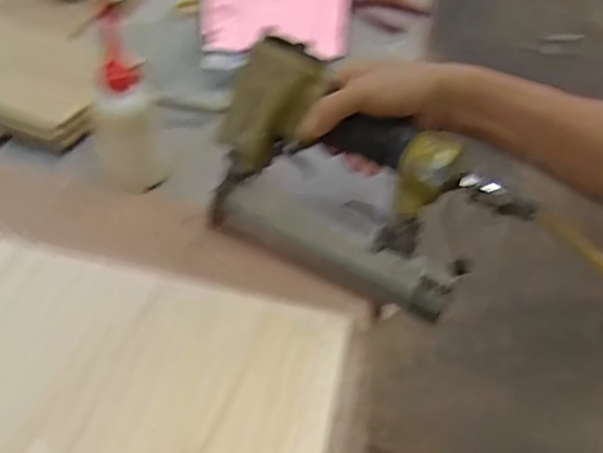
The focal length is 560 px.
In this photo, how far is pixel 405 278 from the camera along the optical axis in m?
0.430

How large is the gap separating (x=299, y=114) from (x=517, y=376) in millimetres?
979

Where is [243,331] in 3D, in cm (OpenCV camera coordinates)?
(-4.3, 7.7, 40.8)

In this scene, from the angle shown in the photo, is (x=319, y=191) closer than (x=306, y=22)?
Yes

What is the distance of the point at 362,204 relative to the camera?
45.0 cm

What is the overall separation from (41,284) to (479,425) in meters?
1.040

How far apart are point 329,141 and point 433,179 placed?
0.093 m

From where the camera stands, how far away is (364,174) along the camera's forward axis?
0.446 meters

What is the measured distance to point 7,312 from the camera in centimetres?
38.2

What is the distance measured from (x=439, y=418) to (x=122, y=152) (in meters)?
0.939

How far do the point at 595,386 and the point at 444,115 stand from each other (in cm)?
100.7

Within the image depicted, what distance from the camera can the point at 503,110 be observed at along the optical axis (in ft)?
1.340

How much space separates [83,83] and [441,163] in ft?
1.323

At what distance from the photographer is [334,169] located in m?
0.452

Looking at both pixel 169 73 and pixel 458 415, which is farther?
pixel 458 415

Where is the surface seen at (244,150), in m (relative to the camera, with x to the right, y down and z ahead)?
(-0.047, -0.063, 0.460)

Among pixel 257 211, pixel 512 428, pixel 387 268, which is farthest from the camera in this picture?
pixel 512 428

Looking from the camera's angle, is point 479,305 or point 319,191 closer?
point 319,191

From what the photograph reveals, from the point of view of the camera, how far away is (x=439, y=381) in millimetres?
1208

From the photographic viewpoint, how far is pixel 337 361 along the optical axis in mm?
400

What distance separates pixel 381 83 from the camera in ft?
1.377

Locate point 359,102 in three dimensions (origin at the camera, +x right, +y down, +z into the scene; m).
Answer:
(0.045, -0.095, 0.430)

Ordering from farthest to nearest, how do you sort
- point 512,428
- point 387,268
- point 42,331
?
point 512,428
point 387,268
point 42,331
